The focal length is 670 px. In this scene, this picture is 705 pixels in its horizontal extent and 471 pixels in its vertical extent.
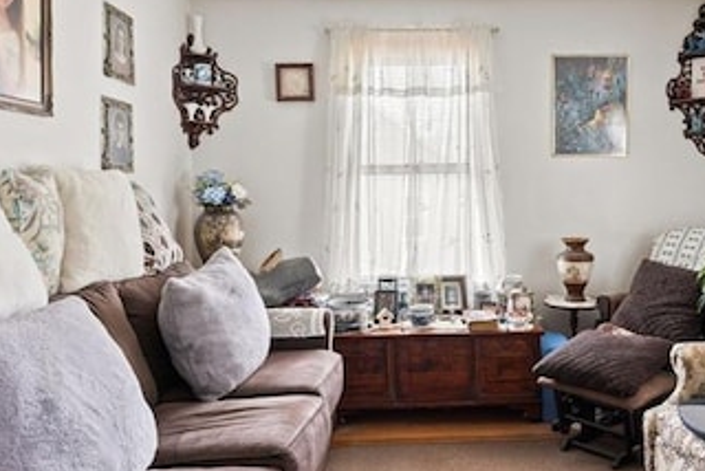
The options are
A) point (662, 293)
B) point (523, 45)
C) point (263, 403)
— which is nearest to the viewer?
point (263, 403)

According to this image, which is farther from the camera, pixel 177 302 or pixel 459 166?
pixel 459 166

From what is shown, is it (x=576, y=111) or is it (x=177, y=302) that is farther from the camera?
(x=576, y=111)

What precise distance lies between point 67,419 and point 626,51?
3634mm

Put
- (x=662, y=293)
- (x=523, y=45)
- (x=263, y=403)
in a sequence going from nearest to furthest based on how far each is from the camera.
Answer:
(x=263, y=403) → (x=662, y=293) → (x=523, y=45)

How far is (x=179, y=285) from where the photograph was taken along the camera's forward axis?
100 inches

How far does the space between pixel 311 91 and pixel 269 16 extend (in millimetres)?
518

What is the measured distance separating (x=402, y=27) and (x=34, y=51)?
7.00ft

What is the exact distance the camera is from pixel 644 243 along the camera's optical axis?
401cm

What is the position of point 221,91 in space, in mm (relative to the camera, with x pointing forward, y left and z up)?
(4078, 758, 868)

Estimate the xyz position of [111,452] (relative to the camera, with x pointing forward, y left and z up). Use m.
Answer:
(1.64, 0.53, -0.49)

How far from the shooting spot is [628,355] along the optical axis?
3005mm

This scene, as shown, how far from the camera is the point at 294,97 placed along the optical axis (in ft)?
13.5

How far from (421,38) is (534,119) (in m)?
0.85

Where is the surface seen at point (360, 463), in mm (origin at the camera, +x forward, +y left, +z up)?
(3226, -54, -1053)

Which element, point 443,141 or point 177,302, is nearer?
point 177,302

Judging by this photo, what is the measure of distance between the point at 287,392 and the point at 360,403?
1.13 metres

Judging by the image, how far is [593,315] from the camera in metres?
3.98

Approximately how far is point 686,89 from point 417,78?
165 cm

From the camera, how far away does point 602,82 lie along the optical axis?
13.0ft

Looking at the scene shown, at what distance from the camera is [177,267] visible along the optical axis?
323 cm

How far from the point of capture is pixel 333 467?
319 cm

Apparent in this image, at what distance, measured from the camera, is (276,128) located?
4.15 meters
